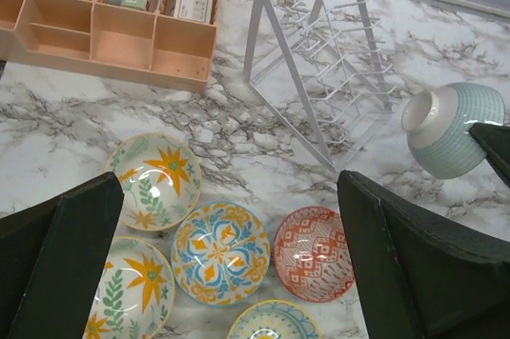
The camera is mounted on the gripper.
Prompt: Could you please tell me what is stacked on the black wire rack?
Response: The wire rack is white, and it's empty.

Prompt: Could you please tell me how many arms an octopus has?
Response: Eight arms

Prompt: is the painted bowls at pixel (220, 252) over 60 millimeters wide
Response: yes

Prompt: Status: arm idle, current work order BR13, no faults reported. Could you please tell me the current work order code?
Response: BR13

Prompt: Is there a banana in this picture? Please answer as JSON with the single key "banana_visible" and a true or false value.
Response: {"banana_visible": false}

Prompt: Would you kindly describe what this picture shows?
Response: A dark gripper is over a marble-patterned surface with several colorful patterned bowls, a wire rack, a compartmented organizer and a pale bowl tipped on its side.

